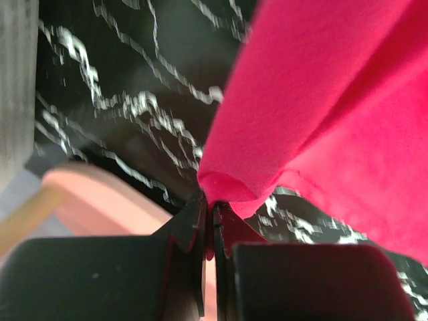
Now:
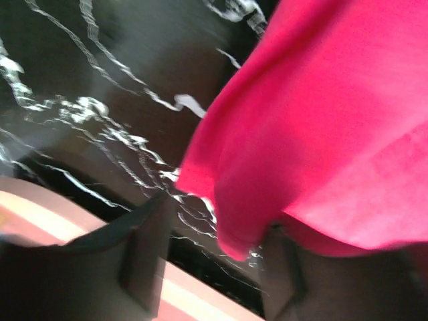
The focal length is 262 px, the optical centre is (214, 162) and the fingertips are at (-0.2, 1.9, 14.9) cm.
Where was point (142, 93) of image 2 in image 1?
[185, 89]
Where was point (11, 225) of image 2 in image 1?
[65, 206]
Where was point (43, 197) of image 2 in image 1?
[100, 175]
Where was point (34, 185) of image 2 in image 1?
[91, 167]
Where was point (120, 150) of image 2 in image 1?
[164, 137]
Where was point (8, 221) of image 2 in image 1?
[64, 202]
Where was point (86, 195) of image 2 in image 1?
[131, 178]
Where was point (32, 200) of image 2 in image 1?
[90, 178]
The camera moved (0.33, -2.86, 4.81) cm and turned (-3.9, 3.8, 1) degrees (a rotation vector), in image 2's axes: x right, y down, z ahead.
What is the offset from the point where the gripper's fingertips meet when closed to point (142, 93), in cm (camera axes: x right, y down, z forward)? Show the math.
Same point in image 1: (185, 89)
Lens distortion: small
With the camera's turn undone = (185, 89) rotated by (3.9, -3.8, -1) degrees = (165, 69)
Disparity in y = 69 − 93 = -24 px
Pixels from centre = 69 − 162 = -93 px
Depth = (focal length × move down − pixels from centre × move ahead) ÷ disparity = (262 × (-2.86) − (-93) × 4.81) ÷ (-24) = (-749.32 − (-447.33)) ÷ (-24) = -301.99 ÷ (-24) = 12.6 cm
Right of the camera = (x − centre x) × depth ÷ focal length = (142 − 214) × 12.6 ÷ 262 = -3.5 cm
Down from the camera = (y − centre y) × depth ÷ focal length = (93 − 162) × 12.6 ÷ 262 = -3.3 cm
From the fingertips = (right, down, depth) − fingertips = (-3.5, -3.3, 12.6) − (-0.2, 1.9, 14.9) = (-3.3, -5.2, -2.3) cm
Would closing now pinch that exact spot? no
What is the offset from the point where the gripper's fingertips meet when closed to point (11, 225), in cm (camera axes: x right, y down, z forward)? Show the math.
Same point in image 1: (65, 206)
Lens distortion: small
With the camera's turn undone = (65, 206) rotated by (3.9, -3.8, -1) degrees = (43, 192)
Disparity in y = 192 − 225 = -33 px
Pixels from centre = 192 − 162 = 30 px
Depth = (focal length × move down − pixels from centre × move ahead) ÷ disparity = (262 × (-2.86) − 30 × 4.81) ÷ (-33) = (-749.32 − 144.3) ÷ (-33) = -893.62 ÷ (-33) = 27.1 cm
Right of the camera ≈ -21.4 cm
Down from the camera ≈ 6.6 cm
From the fingertips = (right, down, depth) − fingertips = (-21.4, 6.6, 27.1) − (-0.2, 1.9, 14.9) = (-21.2, 4.7, 12.2) cm
Would closing now pinch that exact spot? no
